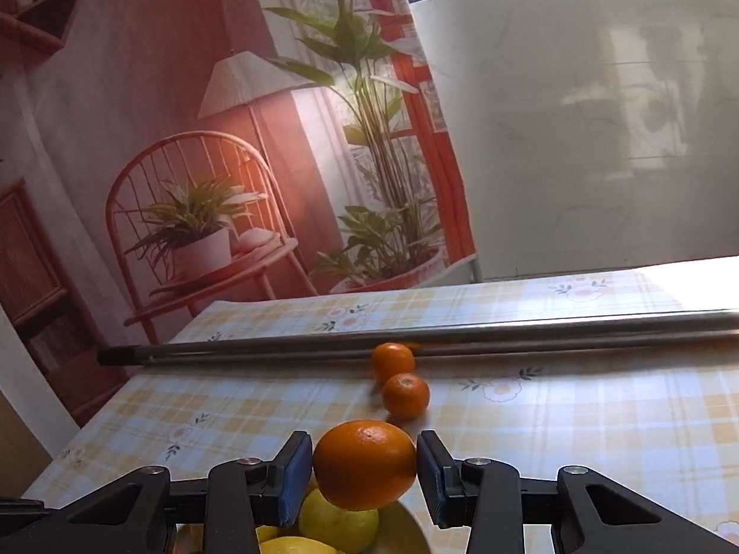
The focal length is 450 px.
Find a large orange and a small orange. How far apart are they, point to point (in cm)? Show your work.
Large orange: pixel (362, 462), depth: about 13.4 cm
Small orange: pixel (389, 357), depth: about 38.9 cm
Offset across the image: about 3.0 cm
Depth offset = 38.9 - 13.4 = 25.5 cm
Distance = sqrt(offset across the image^2 + depth offset^2) = sqrt(3.0^2 + 25.5^2) = 25.7 cm
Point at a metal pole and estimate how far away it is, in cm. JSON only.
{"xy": [581, 333], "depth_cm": 34.1}
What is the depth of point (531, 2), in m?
0.954
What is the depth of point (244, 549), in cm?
6.4
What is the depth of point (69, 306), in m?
0.890
